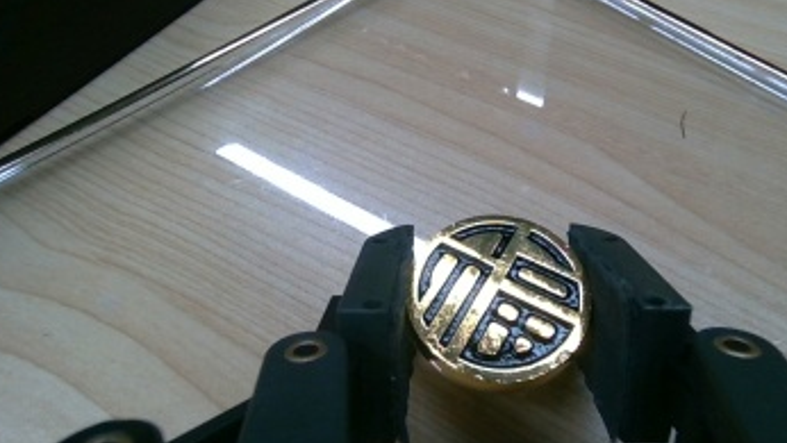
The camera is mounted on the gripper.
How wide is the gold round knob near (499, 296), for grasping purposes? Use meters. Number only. 0.029
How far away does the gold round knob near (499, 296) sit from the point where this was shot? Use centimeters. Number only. 8.2
